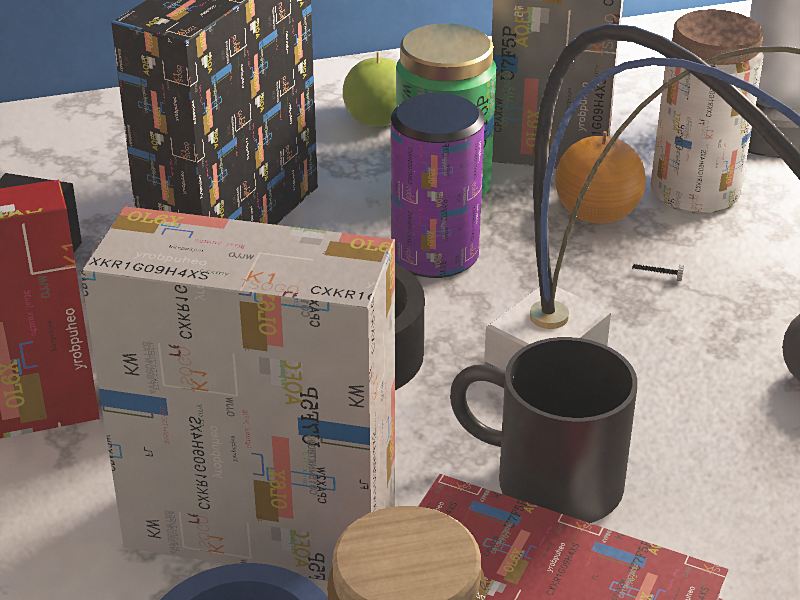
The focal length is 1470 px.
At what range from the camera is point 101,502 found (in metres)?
0.893

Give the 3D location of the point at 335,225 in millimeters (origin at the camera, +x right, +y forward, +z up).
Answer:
(-50, 1137, 58)

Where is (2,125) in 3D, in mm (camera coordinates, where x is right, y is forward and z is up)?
(-340, 1259, 149)

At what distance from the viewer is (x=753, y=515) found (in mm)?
886

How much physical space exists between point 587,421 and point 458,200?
10.27 inches

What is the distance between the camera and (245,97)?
40.94 inches

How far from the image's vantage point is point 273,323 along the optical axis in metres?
0.737

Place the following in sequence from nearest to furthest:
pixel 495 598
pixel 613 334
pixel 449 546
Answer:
pixel 449 546
pixel 495 598
pixel 613 334

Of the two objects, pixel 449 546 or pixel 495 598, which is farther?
pixel 495 598

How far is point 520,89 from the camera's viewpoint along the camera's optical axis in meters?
1.167

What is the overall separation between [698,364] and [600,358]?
0.461ft

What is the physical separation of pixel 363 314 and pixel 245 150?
0.371 m

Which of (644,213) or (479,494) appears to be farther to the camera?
(644,213)

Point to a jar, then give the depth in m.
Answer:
(702, 119), 1.095 m

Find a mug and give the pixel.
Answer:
(554, 446)

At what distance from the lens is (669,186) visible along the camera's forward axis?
1.142 metres

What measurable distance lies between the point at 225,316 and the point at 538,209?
0.283 meters

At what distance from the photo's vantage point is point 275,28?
104.9 cm

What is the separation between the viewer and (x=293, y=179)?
1.139 m
